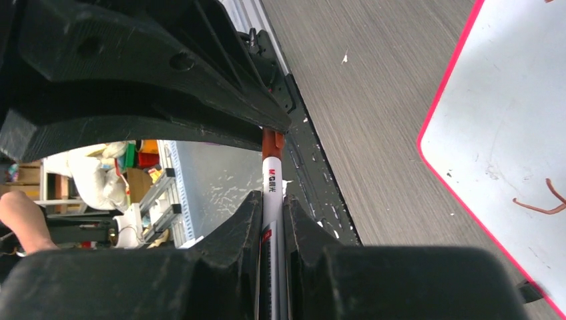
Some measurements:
In this image, the depth of point (140, 188) is roughly 265.0 cm.
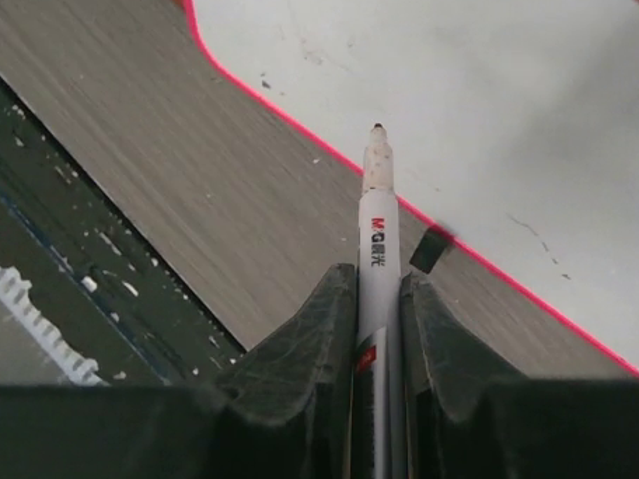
In this image, the depth of point (564, 49) is roughly 17.5 cm.
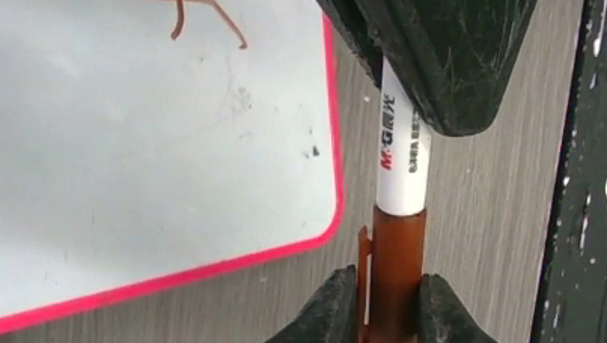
In this image, the depth of point (148, 134) is roughly 29.7 cm.
